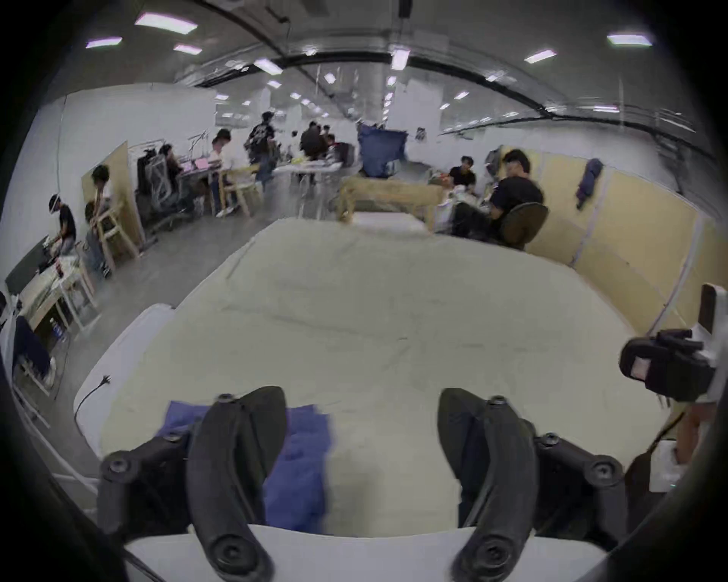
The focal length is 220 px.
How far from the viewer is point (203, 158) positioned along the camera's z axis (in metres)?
2.212

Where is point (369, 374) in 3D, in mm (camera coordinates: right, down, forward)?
(9, 149, 375)

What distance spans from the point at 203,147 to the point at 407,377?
17.641 feet

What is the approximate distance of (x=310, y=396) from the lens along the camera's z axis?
1.071 feet

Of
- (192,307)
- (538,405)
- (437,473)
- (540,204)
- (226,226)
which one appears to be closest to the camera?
(437,473)

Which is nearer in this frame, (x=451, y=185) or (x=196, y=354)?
(x=196, y=354)

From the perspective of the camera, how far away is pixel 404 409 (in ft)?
1.059

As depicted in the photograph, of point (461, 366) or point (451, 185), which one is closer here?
point (461, 366)

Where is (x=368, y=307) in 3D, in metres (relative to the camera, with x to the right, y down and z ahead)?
(0.011, 0.037, 0.524)

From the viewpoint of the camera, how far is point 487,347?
1.453 ft

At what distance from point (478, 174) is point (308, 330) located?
3.878 metres

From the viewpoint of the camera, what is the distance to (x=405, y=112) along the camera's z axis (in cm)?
458.2

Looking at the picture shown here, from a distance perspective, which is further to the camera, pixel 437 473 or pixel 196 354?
pixel 196 354

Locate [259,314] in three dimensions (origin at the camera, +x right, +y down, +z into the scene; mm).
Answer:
(-244, 52, 462)

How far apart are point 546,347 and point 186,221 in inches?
155.78

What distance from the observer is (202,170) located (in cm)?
219.7

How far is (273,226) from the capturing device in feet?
2.981

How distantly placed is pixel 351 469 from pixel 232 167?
123.78 inches

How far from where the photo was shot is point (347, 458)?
0.825ft

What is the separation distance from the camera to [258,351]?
0.381m

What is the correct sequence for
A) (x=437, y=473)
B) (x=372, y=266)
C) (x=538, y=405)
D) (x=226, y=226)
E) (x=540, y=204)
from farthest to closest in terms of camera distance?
(x=226, y=226) > (x=540, y=204) > (x=372, y=266) > (x=538, y=405) > (x=437, y=473)

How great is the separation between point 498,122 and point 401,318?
7.933m

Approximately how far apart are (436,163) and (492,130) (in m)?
3.071
